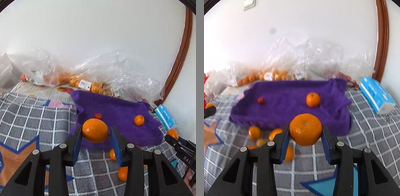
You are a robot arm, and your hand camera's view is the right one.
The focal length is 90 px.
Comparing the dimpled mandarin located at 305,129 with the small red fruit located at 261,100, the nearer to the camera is the dimpled mandarin.
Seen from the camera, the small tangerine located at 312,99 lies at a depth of 263mm.
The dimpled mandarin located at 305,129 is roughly 37mm across.
